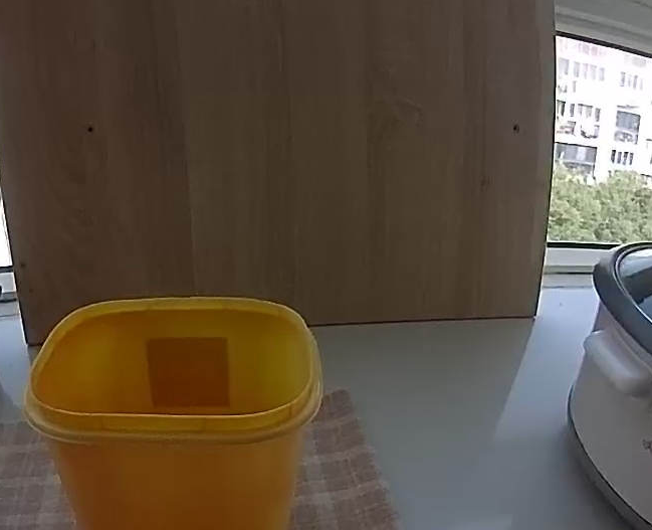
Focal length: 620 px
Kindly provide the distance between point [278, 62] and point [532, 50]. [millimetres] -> 265 millimetres
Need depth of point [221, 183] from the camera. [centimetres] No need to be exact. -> 56 centimetres, roughly.
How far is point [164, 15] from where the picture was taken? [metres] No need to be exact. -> About 0.50 metres from the camera.
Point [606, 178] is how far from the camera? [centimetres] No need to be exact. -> 81 centimetres, roughly.
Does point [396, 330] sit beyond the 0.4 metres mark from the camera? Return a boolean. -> true
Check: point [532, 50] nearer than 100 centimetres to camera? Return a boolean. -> true
